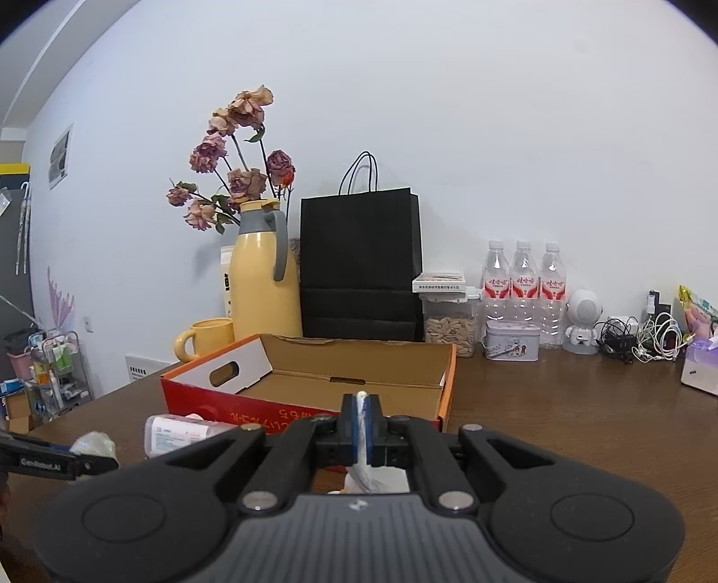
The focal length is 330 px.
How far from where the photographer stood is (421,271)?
0.723 m

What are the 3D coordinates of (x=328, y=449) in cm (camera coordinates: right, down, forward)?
(-0.9, 3.6, 9.0)

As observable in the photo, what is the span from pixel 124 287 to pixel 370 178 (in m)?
1.070

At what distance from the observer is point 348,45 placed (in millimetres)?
652

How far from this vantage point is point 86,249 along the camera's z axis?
117.2 cm

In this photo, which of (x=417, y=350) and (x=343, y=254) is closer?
(x=417, y=350)

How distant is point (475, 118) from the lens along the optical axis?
0.617 m

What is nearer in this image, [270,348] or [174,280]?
[270,348]

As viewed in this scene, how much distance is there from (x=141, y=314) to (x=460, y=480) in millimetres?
1349

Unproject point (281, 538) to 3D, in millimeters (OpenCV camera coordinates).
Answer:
(-13, 35, 45)

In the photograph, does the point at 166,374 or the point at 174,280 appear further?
the point at 174,280

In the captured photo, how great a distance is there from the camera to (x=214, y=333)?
61.4 centimetres

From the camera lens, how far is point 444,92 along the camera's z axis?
622 mm

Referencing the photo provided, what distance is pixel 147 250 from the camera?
3.332 feet

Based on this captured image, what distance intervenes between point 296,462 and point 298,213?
80.2 cm

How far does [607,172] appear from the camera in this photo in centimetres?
54.2

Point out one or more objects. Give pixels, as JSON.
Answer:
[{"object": "white-and-yellow plush toy", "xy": [361, 467]}]

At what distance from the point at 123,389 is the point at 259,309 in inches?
11.85
